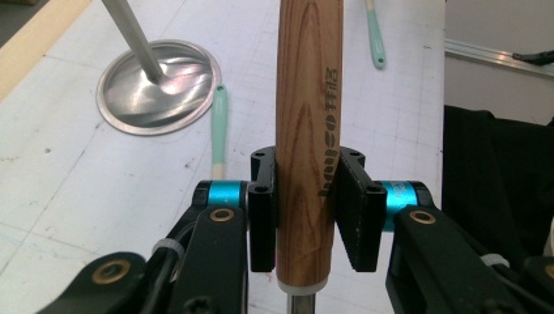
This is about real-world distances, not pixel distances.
distance from the point at (292, 139) to the point at (256, 264)	4 centimeters
camera-to-point at (146, 279) distance	5 centimeters
camera-nearest of the point at (292, 139) and the point at (175, 60)	The point at (292, 139)
farther from lens, the point at (352, 117) or the point at (290, 49)	The point at (352, 117)
nearer to lens (the point at (256, 264) / the point at (537, 104))	The point at (256, 264)
measured distance the point at (352, 117) to the point at (146, 279)	30 centimeters
est. distance the point at (175, 60) to the point at (290, 49)	31 centimeters
